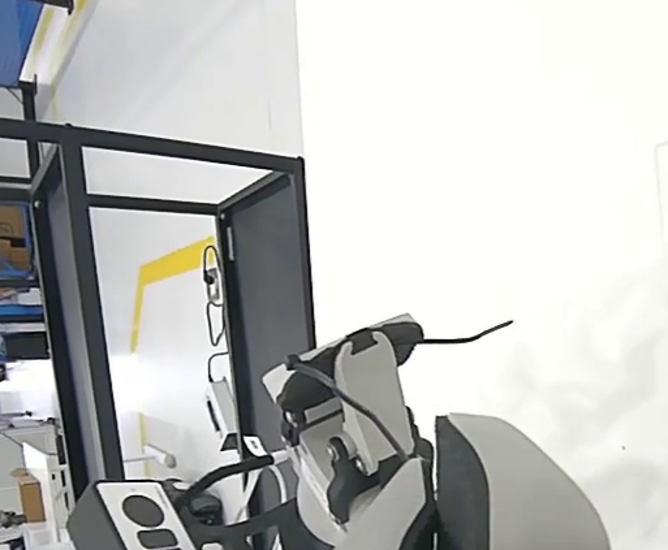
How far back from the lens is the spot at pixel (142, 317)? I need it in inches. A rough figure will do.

153 in

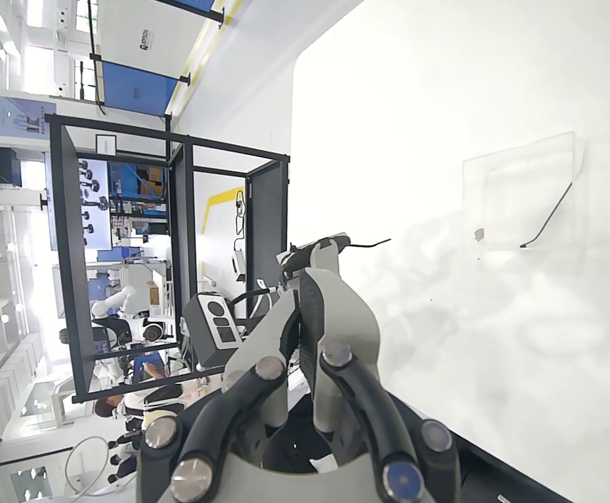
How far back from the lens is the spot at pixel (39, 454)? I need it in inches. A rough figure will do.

132 in

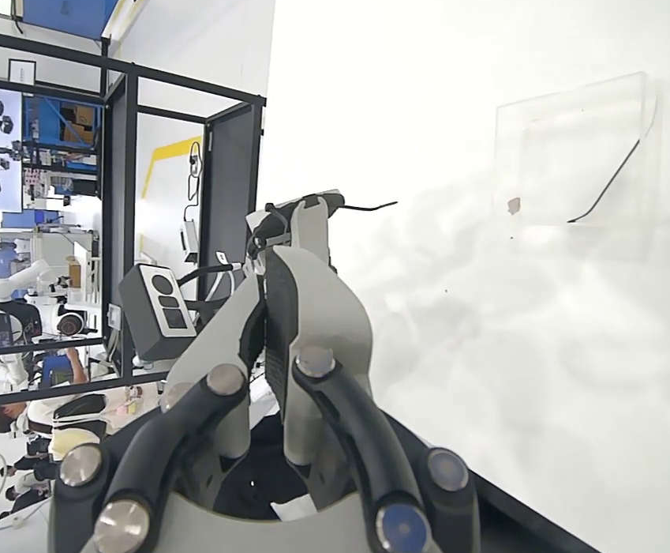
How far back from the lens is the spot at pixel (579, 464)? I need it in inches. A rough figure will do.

12 in

